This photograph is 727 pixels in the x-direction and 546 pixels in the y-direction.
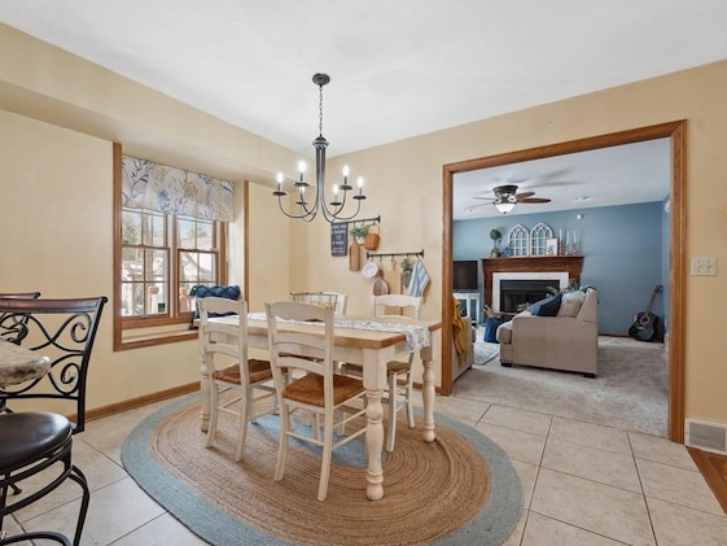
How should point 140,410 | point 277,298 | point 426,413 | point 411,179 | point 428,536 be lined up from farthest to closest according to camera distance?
point 277,298
point 411,179
point 140,410
point 426,413
point 428,536

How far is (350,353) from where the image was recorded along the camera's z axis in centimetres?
186

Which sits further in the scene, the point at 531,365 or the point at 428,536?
the point at 531,365

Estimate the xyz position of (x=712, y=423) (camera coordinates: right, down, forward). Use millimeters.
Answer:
(2207, 955, 2398)

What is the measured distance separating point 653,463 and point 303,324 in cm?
223

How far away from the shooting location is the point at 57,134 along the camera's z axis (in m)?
2.49

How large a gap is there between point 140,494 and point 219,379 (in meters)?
0.67

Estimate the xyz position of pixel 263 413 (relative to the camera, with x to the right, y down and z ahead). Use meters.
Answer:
(-0.77, 1.07, 2.75)

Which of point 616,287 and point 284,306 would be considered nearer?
point 284,306

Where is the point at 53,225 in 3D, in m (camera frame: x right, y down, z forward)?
(-2.19, -0.34, 2.47)

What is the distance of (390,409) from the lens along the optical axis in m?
2.19

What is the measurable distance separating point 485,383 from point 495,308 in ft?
14.2

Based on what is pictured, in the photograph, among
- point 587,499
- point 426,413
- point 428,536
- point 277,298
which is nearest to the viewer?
point 428,536

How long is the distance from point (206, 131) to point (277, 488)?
280 centimetres

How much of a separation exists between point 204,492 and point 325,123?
292 cm

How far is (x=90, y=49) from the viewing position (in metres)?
2.23

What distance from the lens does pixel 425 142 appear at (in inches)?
138

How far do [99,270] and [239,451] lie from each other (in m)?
1.81

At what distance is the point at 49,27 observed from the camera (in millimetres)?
2041

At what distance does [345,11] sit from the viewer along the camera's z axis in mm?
1942

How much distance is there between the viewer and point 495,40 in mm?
2220

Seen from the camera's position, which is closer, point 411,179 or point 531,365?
point 411,179

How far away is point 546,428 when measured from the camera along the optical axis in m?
2.65
